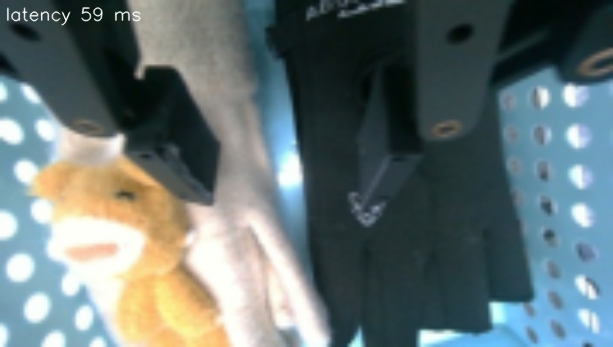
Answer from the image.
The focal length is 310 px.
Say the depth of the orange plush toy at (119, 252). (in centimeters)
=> It's 9.1 centimeters away.
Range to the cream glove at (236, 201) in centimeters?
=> 11.9 centimeters from the camera.
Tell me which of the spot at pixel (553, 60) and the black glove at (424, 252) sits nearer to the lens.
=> Should be the spot at pixel (553, 60).
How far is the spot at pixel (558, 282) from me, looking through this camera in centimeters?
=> Approximately 13.6 centimeters.
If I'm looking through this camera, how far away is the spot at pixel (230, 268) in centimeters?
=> About 11.8 centimeters from the camera.
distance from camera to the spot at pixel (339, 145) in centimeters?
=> The depth is 12.5 centimeters.
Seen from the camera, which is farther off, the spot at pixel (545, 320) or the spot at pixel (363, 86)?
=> The spot at pixel (545, 320) is further.
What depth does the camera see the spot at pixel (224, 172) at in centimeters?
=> That's 11.8 centimeters.
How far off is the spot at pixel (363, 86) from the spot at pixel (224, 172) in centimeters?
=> That's roughly 6.1 centimeters.
